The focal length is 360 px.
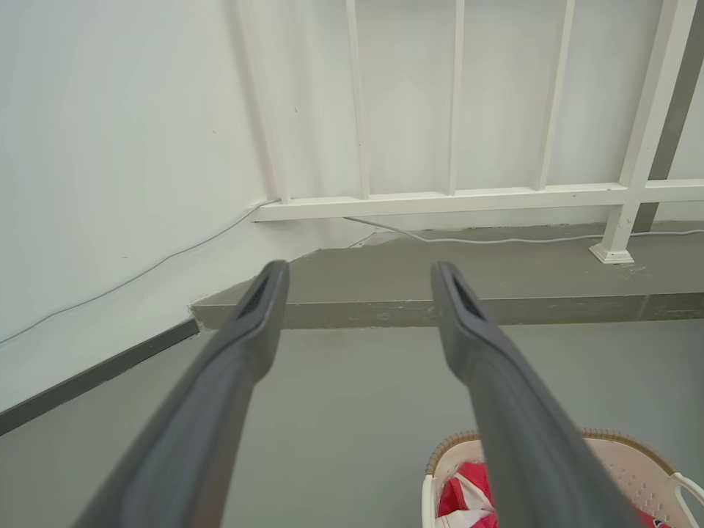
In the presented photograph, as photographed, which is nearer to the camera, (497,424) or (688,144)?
(497,424)

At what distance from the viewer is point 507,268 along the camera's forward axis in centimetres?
86.4

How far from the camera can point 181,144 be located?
0.683 meters

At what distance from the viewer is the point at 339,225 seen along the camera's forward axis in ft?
3.329

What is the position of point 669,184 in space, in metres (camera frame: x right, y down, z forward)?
(0.684, -0.171, 0.750)

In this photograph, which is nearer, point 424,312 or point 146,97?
point 146,97

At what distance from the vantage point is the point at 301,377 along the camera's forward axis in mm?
726

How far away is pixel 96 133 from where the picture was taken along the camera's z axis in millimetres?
589

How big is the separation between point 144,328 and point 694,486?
0.935 m

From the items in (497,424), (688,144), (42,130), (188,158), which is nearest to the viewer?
(497,424)

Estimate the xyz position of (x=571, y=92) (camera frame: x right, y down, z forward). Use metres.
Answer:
(0.501, -0.393, 0.797)

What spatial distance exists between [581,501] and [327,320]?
2.574ft

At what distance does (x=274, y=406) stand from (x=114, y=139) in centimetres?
56.3

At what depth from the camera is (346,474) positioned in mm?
556

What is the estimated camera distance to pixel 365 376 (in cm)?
71.2

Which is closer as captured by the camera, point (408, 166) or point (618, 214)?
point (618, 214)

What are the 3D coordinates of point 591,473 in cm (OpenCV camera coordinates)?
(3.8, 3.3, 5.6)

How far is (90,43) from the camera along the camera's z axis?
1.760 feet

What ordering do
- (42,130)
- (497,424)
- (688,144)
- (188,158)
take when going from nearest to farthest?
(497,424), (42,130), (188,158), (688,144)

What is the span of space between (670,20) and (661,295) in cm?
52.7

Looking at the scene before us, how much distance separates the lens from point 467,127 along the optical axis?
917mm

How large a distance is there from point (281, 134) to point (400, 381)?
597 mm

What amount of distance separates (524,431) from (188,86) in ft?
2.526
